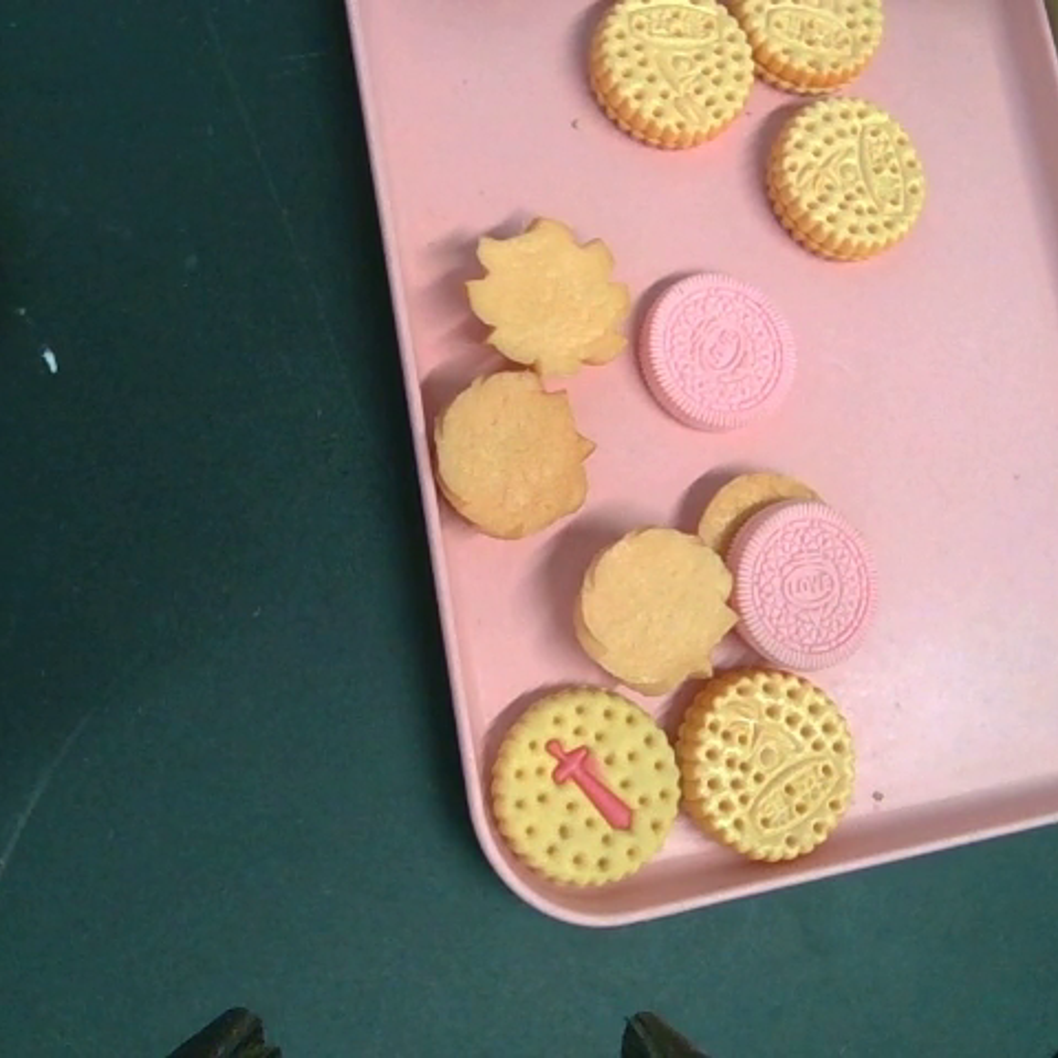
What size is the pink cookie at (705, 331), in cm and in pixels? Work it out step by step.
Real size ≈ 4.1 cm
Edges: (680, 280), (748, 416)
Apparent size = √((748 - 680)² + (416 - 280)²) = 152 px
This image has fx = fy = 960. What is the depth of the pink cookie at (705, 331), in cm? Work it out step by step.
Distance from the camera = focal length × real size / apparent size = 960 × 4.1 / 152 = 25.9 cm
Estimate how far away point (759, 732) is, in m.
0.243
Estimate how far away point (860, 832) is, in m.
0.255
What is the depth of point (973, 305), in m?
0.287
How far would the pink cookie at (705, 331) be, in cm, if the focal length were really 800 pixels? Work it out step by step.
Distance from the camera = focal length × real size / apparent size = 800 × 4.1 / 152 = 21.6 cm
